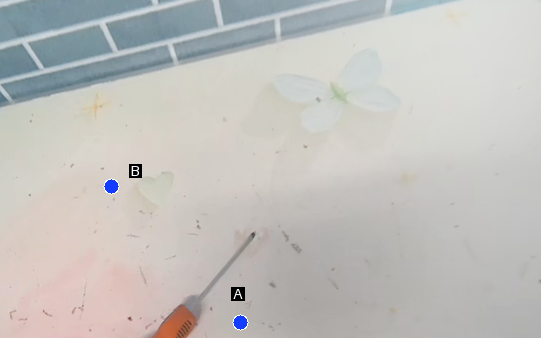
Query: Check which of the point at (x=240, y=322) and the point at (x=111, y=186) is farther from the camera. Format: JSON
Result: {"result": "point at (x=111, y=186)"}
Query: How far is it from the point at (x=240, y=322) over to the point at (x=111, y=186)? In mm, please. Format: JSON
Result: {"result_mm": 175}
